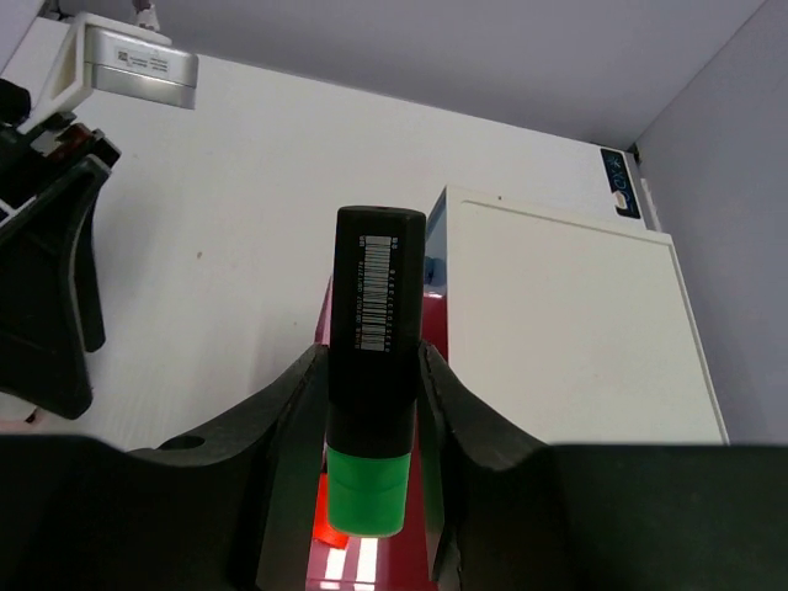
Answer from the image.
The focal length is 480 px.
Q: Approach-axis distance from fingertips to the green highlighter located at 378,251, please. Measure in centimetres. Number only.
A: 1.0
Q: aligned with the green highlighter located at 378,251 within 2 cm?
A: no
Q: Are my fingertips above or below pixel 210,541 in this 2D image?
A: above
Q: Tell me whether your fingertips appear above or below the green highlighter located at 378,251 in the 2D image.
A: below
